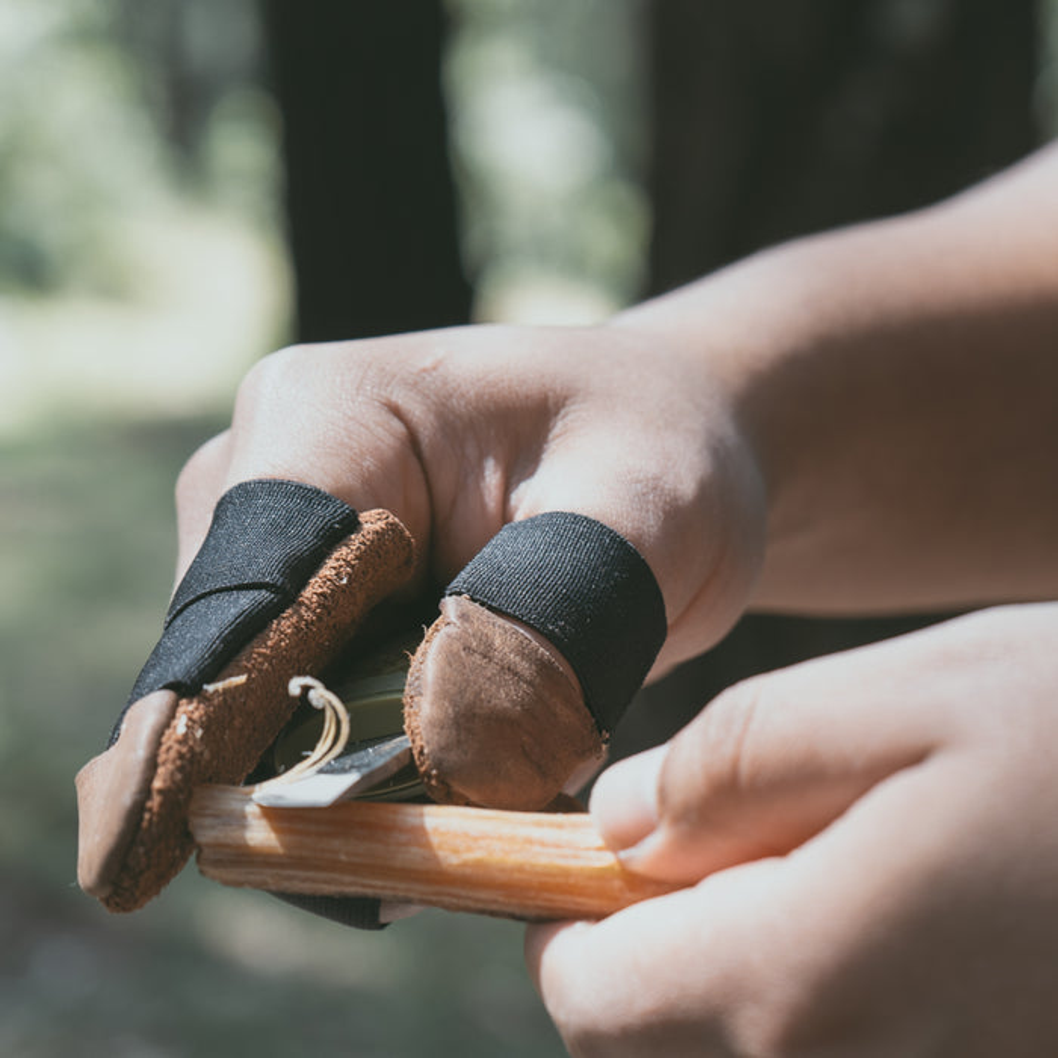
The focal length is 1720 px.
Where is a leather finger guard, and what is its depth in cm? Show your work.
Position in the image: (228, 671)
Edge pixels: (86, 889), (340, 502)
Span in the image = sqrt((340 - 86)^2 + (889 - 502)^2) = 463 px
Real span ≈ 6.6 cm
Depth = focal length * real span / span in the image = 1720 * 6.6 / 463 = 24.5 cm
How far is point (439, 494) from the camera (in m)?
0.29
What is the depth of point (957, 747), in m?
0.20
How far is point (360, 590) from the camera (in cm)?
26.1
